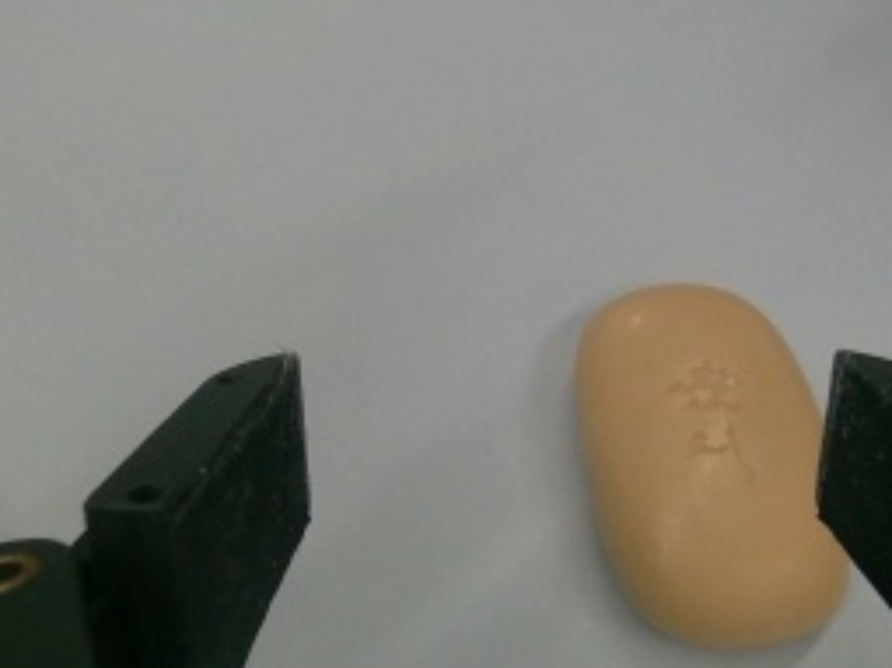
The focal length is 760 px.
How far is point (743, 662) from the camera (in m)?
0.17
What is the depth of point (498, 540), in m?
0.18
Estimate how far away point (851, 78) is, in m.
0.27
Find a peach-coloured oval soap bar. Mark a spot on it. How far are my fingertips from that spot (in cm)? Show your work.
Where the fingertips would meet: at (555, 400), depth ≈ 11.2 cm
Peach-coloured oval soap bar: at (701, 417), depth ≈ 17.1 cm
Ahead = object depth - fingertip depth = 17.1 - 11.2 = 5.9 cm
Right of the fingertips ≈ 3.9 cm
Down from the fingertips ≈ 0.8 cm
Straight-line distance = √(ahead² + right² + down²) = √(5.9² + 3.9² + 0.8²) = 7.1 cm
